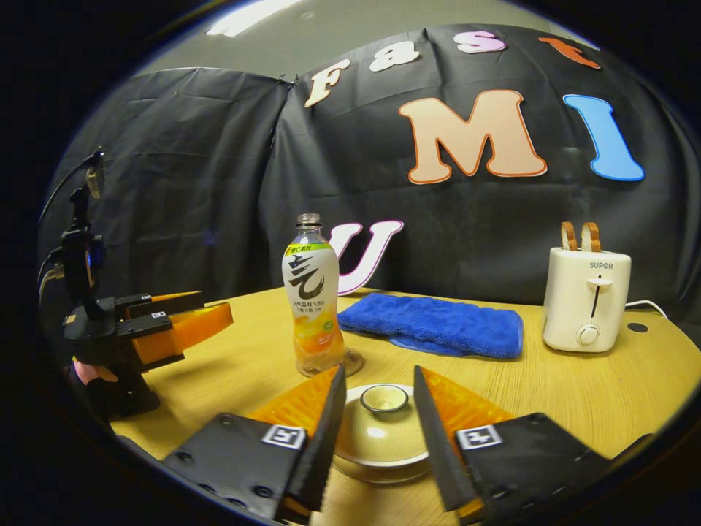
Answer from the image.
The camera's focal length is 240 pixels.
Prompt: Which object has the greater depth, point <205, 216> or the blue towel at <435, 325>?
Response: point <205, 216>

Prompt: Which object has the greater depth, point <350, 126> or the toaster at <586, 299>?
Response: point <350, 126>

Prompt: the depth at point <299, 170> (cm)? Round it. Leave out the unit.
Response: 96

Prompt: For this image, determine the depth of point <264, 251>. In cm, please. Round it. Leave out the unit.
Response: 110

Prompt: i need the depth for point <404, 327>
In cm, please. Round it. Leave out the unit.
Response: 37

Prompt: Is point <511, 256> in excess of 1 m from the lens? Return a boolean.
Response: false

